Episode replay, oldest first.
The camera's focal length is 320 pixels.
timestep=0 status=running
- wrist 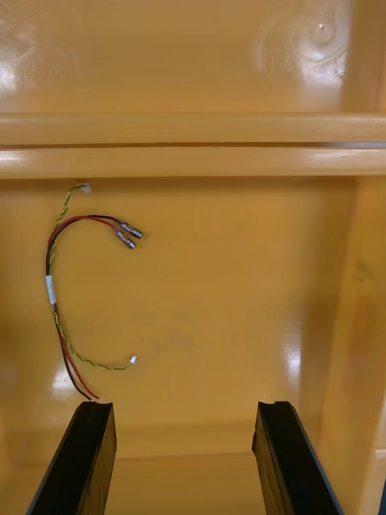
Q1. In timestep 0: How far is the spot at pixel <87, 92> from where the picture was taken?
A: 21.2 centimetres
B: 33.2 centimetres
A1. A

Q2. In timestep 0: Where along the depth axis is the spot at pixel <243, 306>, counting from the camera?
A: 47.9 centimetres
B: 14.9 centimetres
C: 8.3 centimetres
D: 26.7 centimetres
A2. D

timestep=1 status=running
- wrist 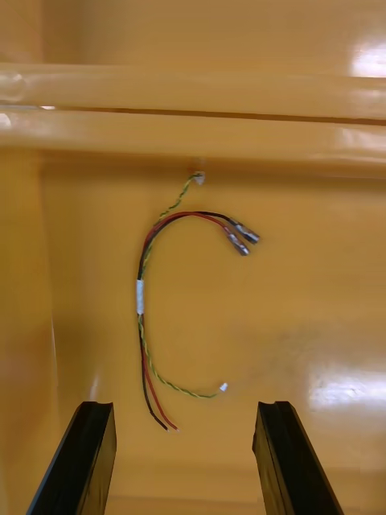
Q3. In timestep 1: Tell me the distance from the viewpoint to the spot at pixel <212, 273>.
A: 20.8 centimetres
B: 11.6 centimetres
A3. A

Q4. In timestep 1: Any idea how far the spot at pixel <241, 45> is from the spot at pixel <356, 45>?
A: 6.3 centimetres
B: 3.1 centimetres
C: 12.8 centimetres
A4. A

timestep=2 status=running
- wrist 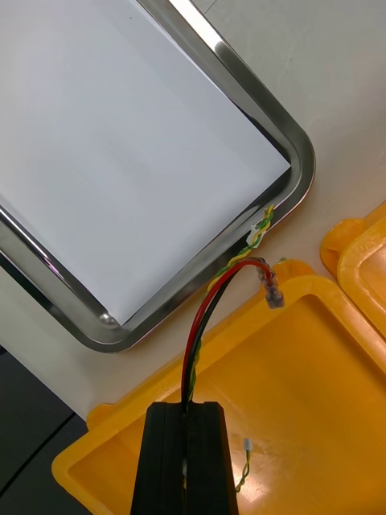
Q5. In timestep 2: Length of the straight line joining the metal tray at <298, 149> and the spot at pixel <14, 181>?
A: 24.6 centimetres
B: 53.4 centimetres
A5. A

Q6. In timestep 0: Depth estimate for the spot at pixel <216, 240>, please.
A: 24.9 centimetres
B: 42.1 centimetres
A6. A

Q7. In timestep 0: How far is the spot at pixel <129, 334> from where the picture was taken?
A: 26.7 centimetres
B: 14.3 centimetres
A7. A

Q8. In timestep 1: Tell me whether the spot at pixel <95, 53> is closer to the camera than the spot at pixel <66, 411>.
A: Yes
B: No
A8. A

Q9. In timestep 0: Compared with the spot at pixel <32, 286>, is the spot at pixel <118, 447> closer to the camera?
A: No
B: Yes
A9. A

